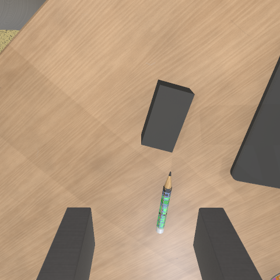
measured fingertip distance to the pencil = 179 mm.
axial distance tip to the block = 124 mm.
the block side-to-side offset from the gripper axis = Right: 24 mm.
